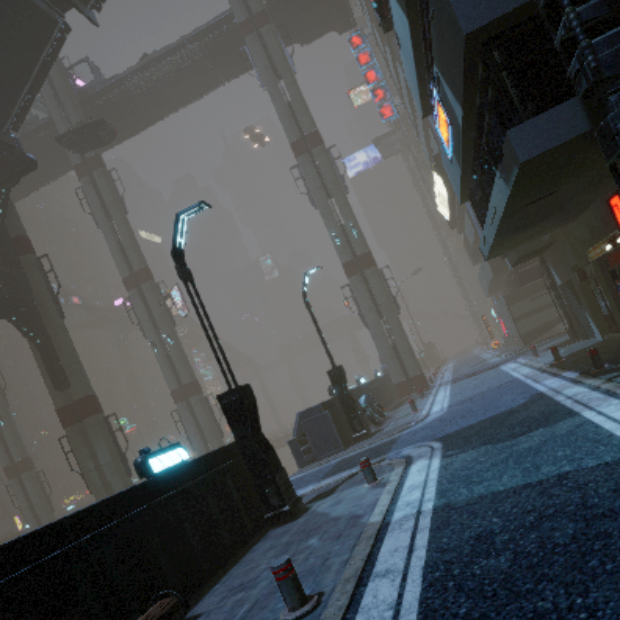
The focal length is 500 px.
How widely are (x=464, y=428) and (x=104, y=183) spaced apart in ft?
118

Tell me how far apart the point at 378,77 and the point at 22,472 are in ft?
143

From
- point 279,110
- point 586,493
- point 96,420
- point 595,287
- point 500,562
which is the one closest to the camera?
point 500,562

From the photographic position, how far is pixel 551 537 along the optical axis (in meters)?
4.25

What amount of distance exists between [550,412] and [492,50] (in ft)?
21.3

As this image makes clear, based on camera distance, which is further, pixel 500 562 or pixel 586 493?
pixel 586 493

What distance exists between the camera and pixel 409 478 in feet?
30.7

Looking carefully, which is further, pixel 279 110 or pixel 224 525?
pixel 279 110

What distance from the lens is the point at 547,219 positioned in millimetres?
12663

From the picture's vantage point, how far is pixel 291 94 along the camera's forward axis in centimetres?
3682

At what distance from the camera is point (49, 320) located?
28285 mm

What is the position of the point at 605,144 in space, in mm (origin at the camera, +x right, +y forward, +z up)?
(3739, 6153, 2076)

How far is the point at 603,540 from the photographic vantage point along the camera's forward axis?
3765mm

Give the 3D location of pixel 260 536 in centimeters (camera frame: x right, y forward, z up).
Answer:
(-99, 1007, -468)

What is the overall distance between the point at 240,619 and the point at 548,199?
1165 centimetres

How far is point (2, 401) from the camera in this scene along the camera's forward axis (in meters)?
42.4

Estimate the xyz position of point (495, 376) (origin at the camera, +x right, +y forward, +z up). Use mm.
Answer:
(8170, 20892, -2930)

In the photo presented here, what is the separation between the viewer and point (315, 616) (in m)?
4.98

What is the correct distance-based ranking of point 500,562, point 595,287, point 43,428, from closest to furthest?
point 500,562 < point 595,287 < point 43,428

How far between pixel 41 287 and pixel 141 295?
1061 centimetres

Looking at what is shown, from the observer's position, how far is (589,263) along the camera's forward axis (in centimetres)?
1612

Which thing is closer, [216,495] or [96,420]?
[216,495]

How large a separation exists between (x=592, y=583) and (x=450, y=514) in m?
2.99
